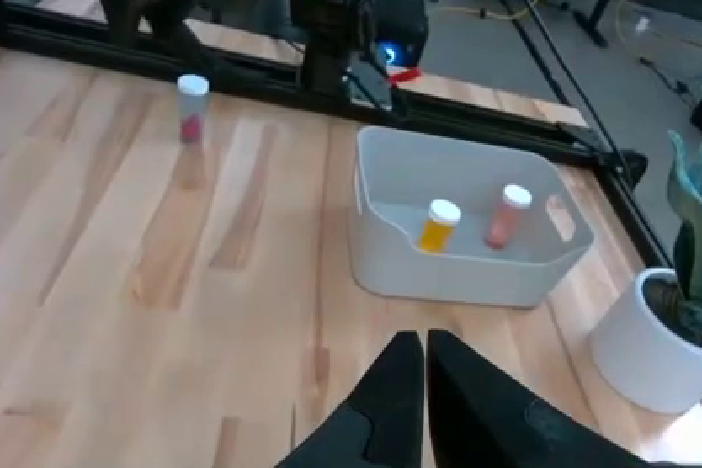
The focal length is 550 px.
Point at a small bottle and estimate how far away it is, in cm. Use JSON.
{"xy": [515, 199], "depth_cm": 49.4}
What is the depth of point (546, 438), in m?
0.064
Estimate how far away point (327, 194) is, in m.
0.536
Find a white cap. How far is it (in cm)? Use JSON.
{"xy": [445, 212], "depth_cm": 45.2}
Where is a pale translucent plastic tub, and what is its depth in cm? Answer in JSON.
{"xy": [414, 167], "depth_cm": 52.0}
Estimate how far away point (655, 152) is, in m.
2.990
